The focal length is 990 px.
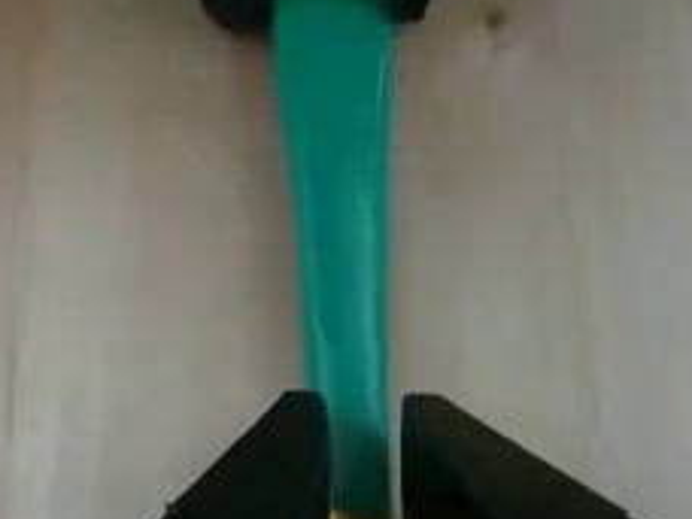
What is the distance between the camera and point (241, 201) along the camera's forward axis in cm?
12.7

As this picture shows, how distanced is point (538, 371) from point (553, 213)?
2.2cm

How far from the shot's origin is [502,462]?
0.281 feet

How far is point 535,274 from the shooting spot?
12.8 cm

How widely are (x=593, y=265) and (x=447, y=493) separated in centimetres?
5.8

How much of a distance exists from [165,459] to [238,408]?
0.01m

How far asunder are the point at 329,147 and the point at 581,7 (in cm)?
4.8

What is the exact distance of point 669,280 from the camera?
0.429 feet

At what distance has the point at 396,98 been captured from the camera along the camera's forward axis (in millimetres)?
136

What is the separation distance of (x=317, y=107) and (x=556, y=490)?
2.48 inches

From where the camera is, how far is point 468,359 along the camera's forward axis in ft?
0.40

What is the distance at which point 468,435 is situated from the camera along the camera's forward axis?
9.3cm

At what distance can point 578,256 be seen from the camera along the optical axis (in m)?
0.13

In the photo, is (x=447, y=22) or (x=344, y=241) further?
(x=447, y=22)

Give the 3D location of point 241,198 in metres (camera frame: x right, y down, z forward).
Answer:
(-0.014, -0.008, 0.127)

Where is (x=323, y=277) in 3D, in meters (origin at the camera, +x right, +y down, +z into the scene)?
(-0.003, 0.002, 0.117)

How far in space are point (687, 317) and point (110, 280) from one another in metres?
0.07

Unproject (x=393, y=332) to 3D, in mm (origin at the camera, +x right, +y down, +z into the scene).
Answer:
(5, 9, 123)

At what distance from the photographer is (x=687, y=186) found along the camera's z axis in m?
0.14
